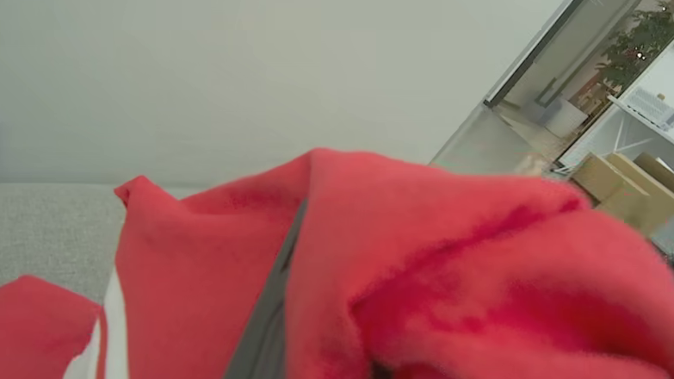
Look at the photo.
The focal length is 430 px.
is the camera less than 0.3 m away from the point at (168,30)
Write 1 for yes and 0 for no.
0
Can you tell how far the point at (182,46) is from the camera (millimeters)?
Approximately 575 mm.
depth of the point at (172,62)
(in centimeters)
Roughly 58.4 cm from the viewpoint.
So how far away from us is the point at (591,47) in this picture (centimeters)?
Roughly 426.8 cm.
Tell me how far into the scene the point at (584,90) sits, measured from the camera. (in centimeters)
Looks like 435.1 cm.
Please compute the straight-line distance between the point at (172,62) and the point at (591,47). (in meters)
About 4.784 m.
